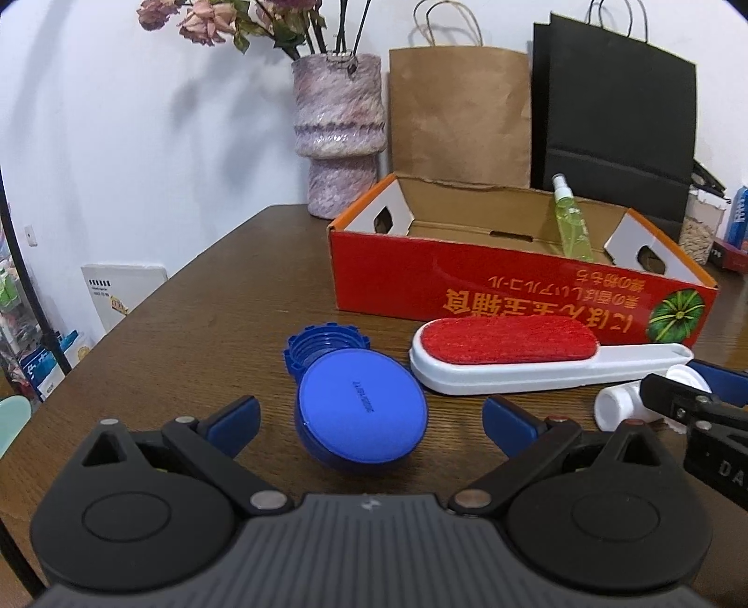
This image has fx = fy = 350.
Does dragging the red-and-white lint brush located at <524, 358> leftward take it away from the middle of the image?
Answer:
no
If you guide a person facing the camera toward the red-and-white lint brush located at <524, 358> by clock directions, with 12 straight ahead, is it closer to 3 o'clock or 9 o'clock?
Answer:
9 o'clock
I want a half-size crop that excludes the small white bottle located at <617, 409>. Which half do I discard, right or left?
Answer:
right
